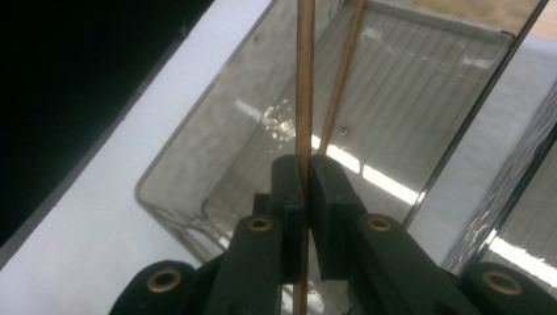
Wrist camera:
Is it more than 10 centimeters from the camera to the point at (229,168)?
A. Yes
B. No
A.

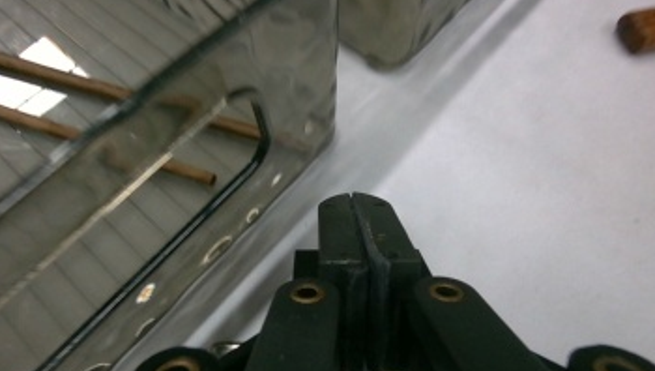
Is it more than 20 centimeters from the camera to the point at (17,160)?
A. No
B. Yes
A.

